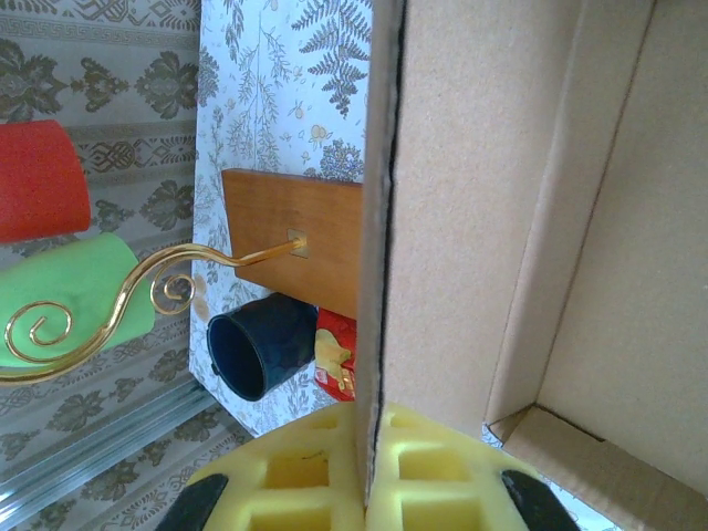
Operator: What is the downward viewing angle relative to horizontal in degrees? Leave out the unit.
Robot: 46
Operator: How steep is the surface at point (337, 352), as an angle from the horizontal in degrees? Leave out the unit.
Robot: 8
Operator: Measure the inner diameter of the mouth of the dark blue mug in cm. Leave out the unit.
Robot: 8.3
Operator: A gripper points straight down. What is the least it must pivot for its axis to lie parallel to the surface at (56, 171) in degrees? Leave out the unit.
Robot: 13
